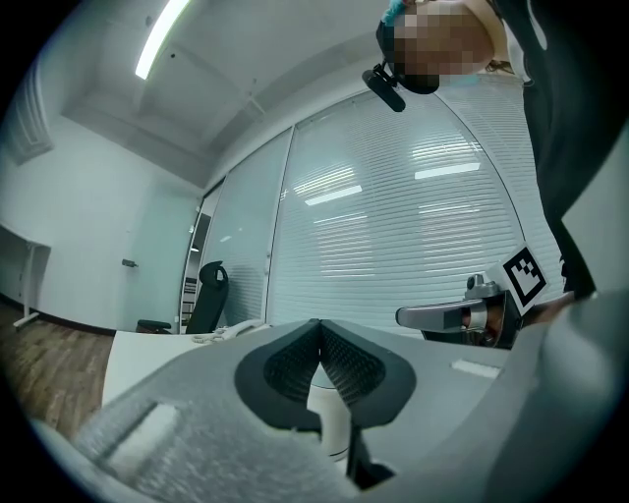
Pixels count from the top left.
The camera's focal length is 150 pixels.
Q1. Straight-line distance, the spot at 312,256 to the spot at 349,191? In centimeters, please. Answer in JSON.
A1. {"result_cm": 34.8}

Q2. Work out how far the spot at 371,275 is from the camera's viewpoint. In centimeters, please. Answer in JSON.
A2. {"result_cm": 51.2}

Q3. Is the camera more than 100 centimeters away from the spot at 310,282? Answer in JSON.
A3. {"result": false}

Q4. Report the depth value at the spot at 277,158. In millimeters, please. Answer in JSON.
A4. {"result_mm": 1044}

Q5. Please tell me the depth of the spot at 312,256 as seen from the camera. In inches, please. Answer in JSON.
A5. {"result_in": 25.9}

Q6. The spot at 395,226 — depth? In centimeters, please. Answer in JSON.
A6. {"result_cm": 51.2}

